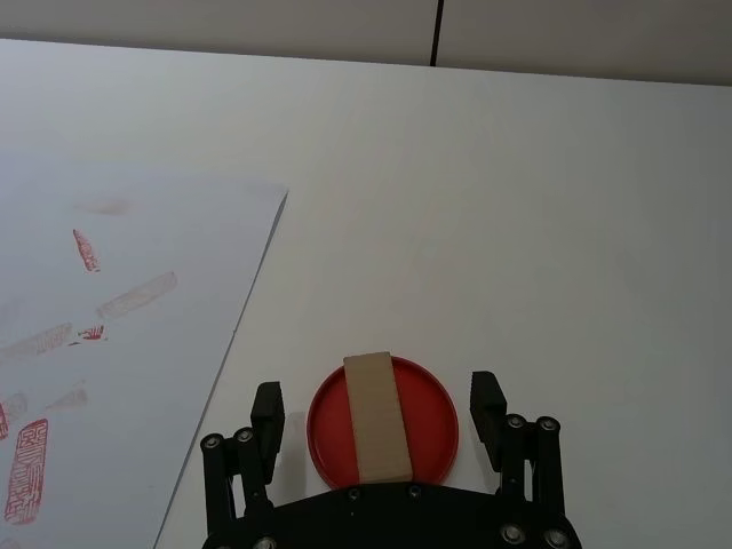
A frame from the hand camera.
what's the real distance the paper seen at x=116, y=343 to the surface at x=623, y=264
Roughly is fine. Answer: 27 cm
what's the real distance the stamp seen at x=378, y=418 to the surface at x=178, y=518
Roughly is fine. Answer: 9 cm
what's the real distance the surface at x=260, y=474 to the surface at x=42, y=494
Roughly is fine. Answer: 11 cm
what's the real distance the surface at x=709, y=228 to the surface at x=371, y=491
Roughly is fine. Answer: 26 cm
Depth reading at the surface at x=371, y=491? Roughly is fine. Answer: 12 cm
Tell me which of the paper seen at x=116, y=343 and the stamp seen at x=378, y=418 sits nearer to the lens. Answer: the stamp
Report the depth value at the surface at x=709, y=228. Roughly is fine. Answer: 26 cm
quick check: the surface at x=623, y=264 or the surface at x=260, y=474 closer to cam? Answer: the surface at x=260, y=474
